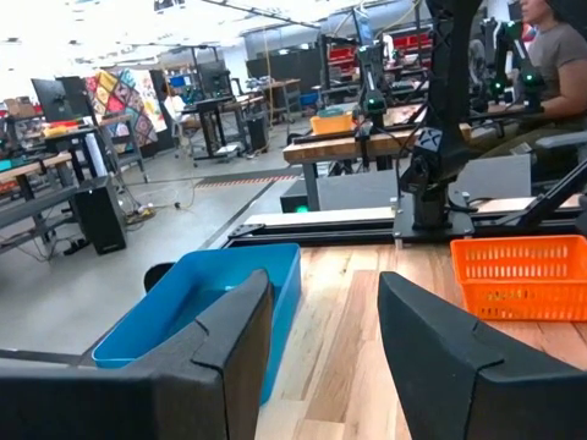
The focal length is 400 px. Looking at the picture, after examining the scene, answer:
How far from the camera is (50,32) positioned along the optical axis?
466.3 centimetres

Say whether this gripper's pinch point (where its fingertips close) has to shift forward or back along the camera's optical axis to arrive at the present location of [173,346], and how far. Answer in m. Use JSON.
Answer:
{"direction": "back", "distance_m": 0.045}

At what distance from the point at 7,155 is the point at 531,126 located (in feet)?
13.138

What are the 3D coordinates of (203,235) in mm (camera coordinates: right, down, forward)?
(-777, 133, 3431)

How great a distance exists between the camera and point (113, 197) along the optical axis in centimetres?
347.3

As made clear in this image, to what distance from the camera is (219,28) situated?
5098mm

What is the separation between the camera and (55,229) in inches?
163.85

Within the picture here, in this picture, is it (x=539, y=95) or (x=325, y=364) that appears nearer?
(x=325, y=364)

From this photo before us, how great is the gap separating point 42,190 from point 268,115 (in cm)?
300.6

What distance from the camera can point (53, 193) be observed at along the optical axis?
3.481m

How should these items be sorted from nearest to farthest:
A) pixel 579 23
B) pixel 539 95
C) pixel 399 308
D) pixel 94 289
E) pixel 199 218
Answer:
pixel 399 308 < pixel 579 23 < pixel 539 95 < pixel 94 289 < pixel 199 218

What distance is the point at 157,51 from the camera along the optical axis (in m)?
5.138

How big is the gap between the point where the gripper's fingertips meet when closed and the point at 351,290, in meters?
0.463

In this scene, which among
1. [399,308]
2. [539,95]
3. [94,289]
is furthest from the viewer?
[94,289]

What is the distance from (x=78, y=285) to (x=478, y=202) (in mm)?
2953

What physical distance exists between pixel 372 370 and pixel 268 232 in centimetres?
43.2

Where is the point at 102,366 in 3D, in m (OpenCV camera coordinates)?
(-0.192, 0.147, 0.394)

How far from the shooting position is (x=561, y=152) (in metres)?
1.612

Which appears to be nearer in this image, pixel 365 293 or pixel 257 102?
pixel 365 293

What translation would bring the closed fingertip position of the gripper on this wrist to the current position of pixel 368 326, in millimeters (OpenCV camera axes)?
(81, 109, 368)

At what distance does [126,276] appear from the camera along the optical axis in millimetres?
2909

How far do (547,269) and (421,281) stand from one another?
15.4cm

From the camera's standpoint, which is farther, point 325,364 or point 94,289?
point 94,289

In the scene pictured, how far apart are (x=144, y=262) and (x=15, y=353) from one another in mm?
1073

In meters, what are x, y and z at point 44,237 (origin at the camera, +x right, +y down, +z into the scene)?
(-2.388, 0.171, 3.775)

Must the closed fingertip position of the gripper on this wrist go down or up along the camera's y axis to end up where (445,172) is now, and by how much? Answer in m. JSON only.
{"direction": "up", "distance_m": 0.092}

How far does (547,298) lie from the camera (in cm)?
41.2
